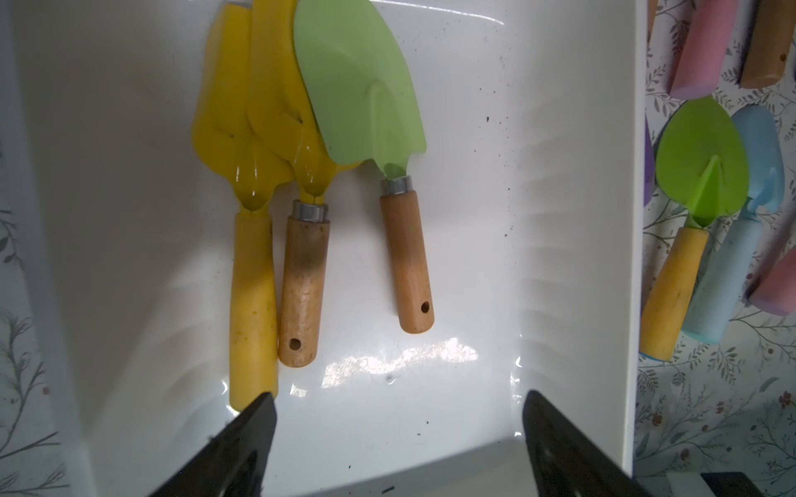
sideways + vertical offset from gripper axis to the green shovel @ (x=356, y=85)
left: 21 millimeters, up: 93 millimeters
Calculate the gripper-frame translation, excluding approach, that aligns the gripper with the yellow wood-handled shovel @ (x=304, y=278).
left: 48 millimeters, up: 11 millimeters
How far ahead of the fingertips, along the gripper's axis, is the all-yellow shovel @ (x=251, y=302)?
50 millimeters
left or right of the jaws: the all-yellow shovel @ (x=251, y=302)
left
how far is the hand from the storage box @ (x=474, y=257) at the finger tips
122 millimeters
